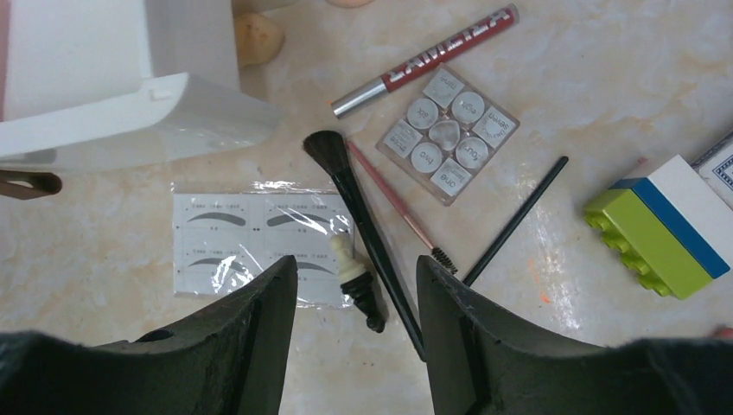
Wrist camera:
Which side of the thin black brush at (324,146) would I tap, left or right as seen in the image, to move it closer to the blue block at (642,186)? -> left
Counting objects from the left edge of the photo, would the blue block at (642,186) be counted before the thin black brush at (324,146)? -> no
